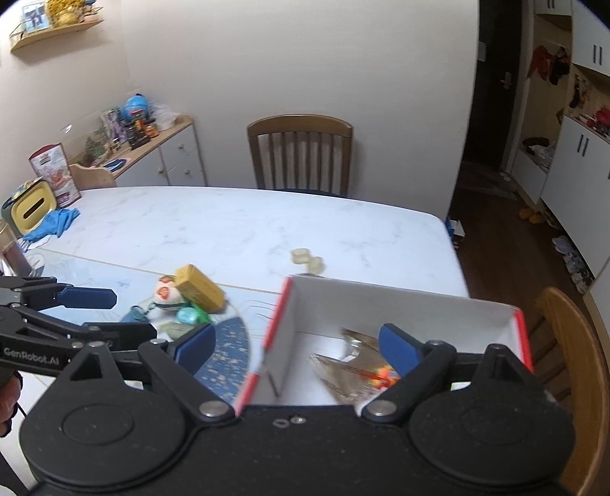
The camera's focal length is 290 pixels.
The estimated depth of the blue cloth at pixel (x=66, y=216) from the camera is 64 cm.
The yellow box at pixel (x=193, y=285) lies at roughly 37 cm from the camera.
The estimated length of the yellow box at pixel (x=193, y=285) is 9 cm.
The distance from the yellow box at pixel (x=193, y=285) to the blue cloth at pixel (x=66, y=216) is 64 cm.
